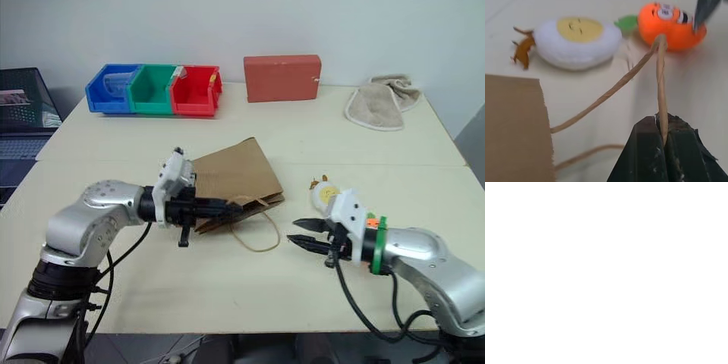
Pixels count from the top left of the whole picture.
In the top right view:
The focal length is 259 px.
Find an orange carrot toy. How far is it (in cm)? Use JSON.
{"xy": [670, 21], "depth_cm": 29.5}
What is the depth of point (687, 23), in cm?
29.8
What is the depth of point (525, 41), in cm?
27.2
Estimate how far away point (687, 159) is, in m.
0.065
